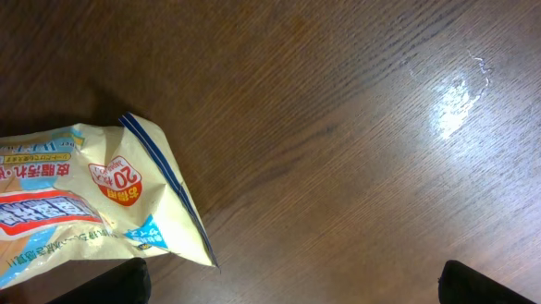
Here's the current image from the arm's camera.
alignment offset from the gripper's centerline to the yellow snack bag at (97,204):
126 mm left and 31 mm down
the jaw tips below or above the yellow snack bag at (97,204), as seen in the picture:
below
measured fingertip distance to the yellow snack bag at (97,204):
158 mm
